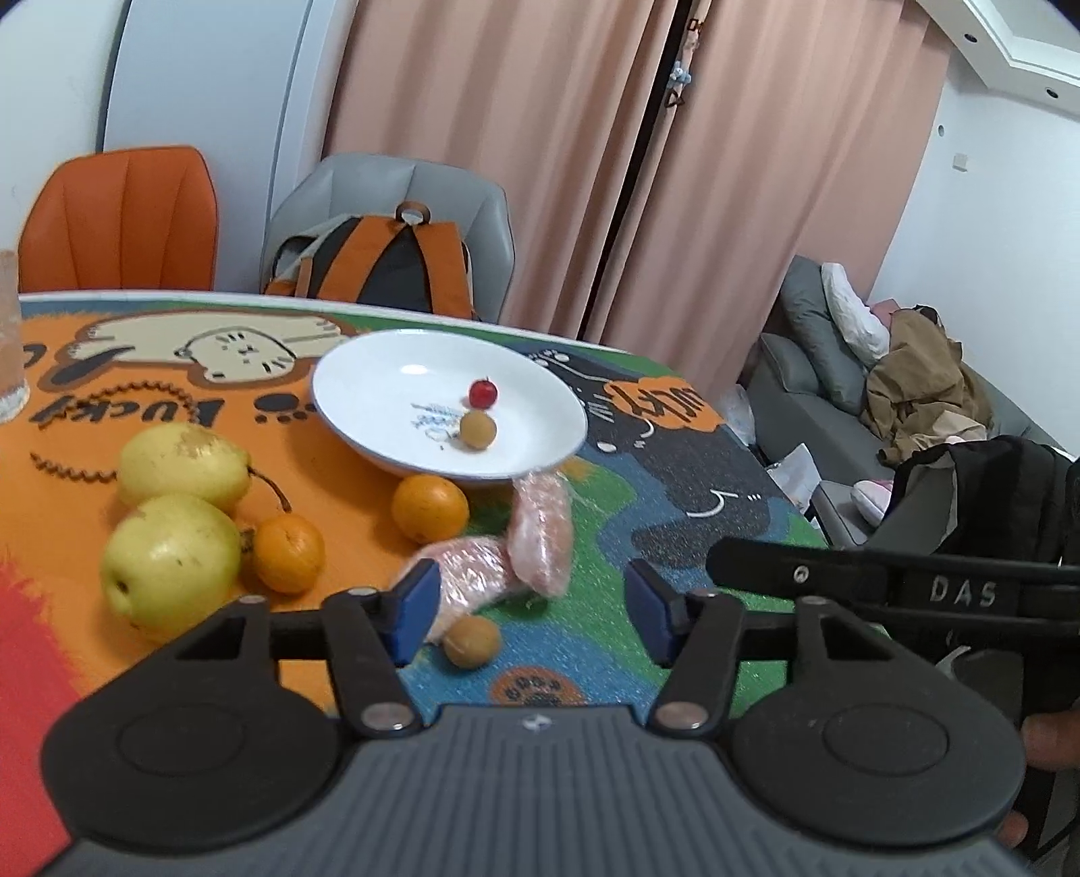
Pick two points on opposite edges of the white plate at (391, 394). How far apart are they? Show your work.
Physical size ≈ 20.2 cm
Edge pixels: (312, 388), (586, 424)
Size in pixels = √((586 - 312)² + (424 - 388)²) = 276 px
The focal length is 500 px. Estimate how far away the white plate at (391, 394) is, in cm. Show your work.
Depth = focal length · physical size / size in pixels = 500 · 20.2 / 276 = 36.6 cm
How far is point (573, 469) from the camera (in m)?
0.397
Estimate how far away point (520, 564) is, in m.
0.261
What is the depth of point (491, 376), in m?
0.442
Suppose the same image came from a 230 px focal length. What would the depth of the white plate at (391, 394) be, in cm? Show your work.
Depth = focal length · physical size / size in pixels = 230 · 20.2 / 276 = 16.8 cm
